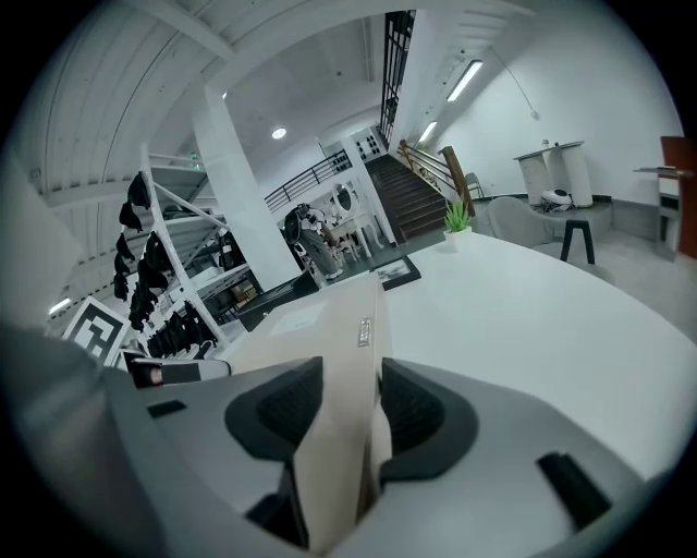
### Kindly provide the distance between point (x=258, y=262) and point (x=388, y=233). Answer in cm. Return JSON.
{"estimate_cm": 226.1}

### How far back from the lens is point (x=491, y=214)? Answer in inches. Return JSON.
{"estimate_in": 21.1}

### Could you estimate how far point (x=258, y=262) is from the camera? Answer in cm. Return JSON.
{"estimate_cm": 105.5}

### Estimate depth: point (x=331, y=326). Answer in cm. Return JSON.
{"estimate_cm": 15.1}

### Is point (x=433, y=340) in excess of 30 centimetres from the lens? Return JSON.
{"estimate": false}

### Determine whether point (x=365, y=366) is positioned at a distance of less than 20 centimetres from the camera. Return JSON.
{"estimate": true}

